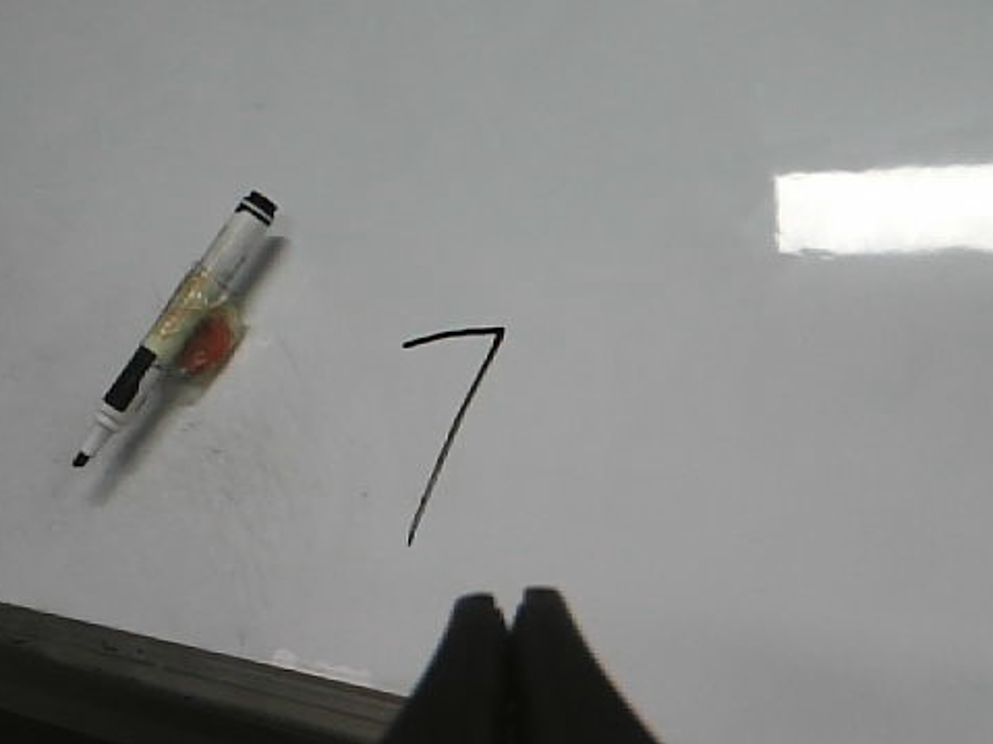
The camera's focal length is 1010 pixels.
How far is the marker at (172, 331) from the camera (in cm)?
42.3
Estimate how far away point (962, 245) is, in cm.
33.7
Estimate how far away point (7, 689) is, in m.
0.50
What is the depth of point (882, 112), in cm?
36.3
